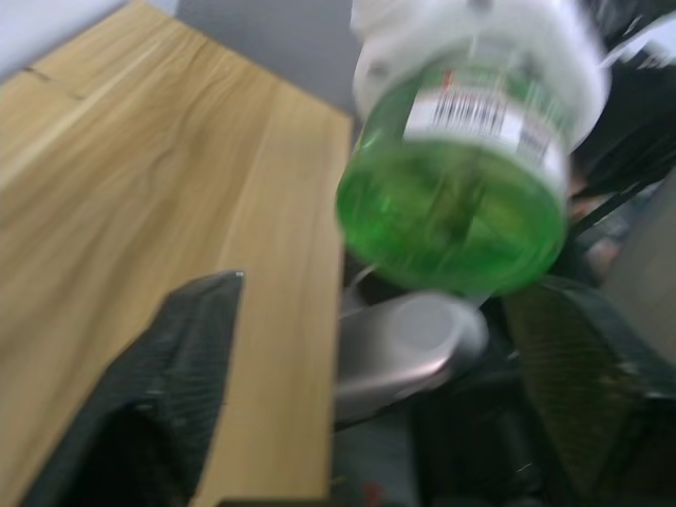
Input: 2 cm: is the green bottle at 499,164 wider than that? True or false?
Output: True.
